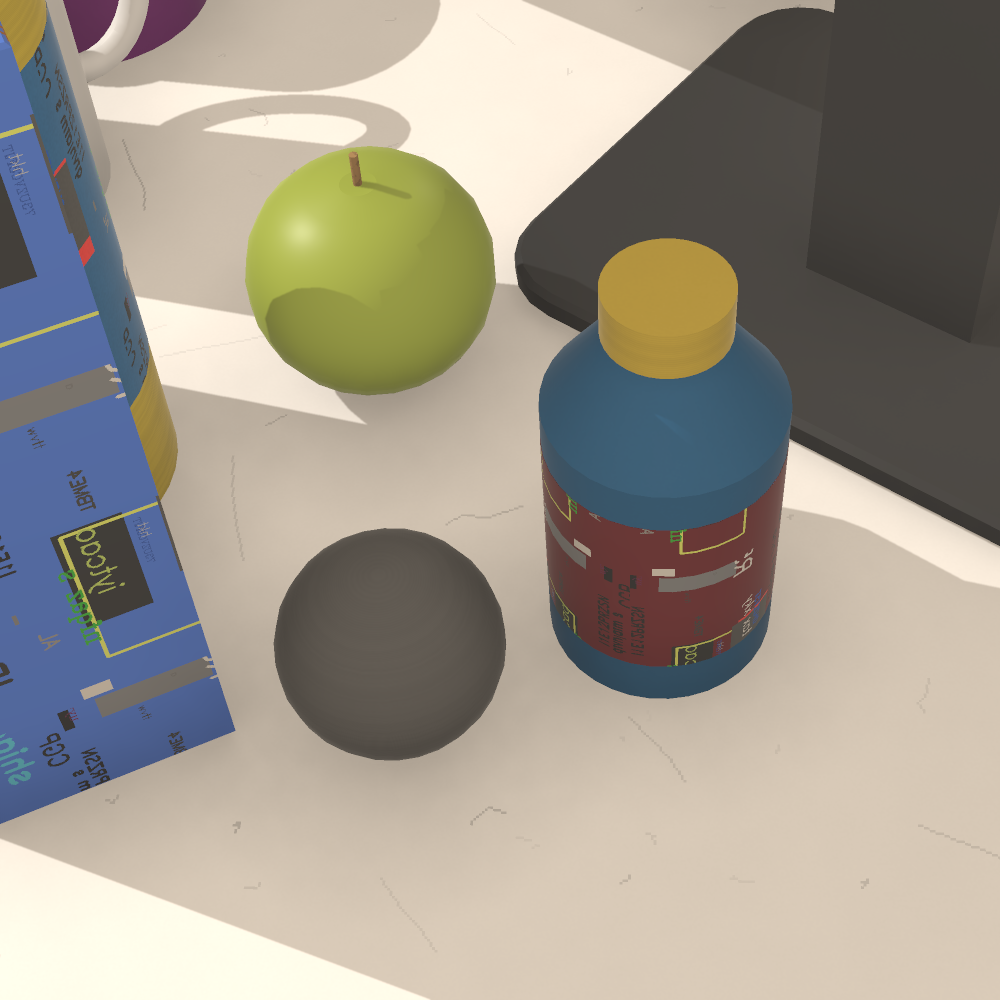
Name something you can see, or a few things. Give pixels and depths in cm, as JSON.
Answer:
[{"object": "bottle", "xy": [663, 477], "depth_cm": 38.8}]

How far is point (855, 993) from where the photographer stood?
40.1cm

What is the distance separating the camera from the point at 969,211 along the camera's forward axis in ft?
1.57

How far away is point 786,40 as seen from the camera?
603 millimetres

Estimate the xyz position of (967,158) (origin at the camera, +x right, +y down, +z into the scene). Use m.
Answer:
(0.123, -0.090, 0.466)

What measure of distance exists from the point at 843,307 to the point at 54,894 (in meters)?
0.28

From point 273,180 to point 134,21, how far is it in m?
0.07

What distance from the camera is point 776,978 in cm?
40.4

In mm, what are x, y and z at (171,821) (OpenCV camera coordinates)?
(-82, 80, 438)

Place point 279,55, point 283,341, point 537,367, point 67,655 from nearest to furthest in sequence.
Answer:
point 67,655, point 283,341, point 537,367, point 279,55

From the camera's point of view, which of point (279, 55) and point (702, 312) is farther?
point (279, 55)

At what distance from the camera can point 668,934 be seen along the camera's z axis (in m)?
0.41

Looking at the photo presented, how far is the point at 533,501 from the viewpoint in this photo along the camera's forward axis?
49.6cm

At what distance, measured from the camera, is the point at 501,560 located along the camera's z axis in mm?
483

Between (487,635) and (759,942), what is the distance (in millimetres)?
95

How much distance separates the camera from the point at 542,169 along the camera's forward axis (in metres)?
0.58

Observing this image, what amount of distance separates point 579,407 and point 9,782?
16.7cm
